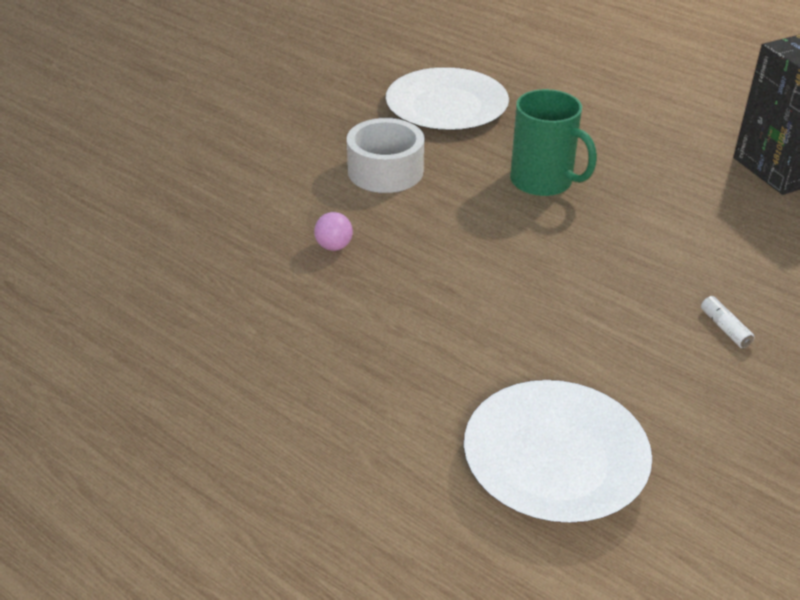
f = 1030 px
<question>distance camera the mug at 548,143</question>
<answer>1.21 meters.</answer>
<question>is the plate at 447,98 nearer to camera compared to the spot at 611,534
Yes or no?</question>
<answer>No.</answer>
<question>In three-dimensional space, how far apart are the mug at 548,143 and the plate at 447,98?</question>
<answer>0.26 meters.</answer>
